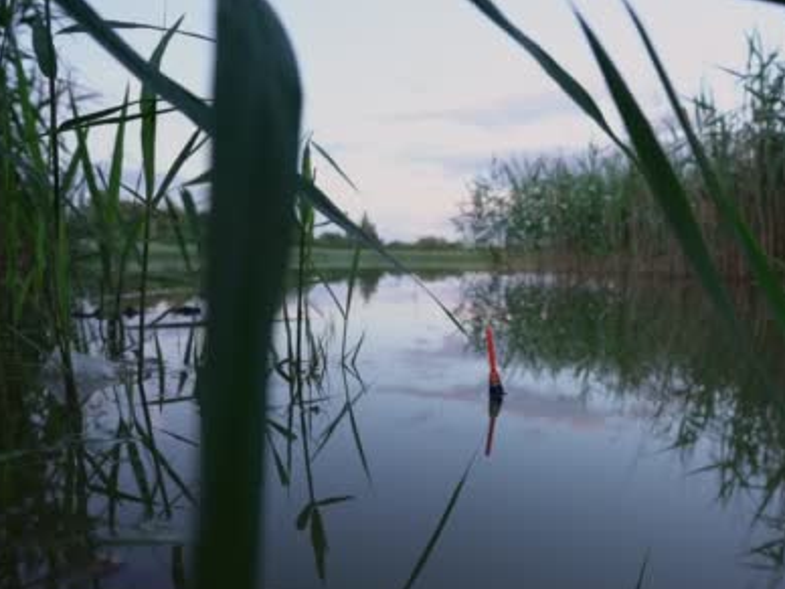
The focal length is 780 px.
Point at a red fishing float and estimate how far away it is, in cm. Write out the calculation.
Location: (492, 363)
Opposite edges: (486, 326), (498, 395)
Span in pixels = √((498 − 486)² + (395 − 326)²) = 70 px
Real span ≈ 9.0 cm
Distance from the camera = focal length × real span / span in pixels = 780 × 9.0 / 70 = 100.3 cm
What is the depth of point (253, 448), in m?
0.255
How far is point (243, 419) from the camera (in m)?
0.254
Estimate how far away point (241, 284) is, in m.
0.255
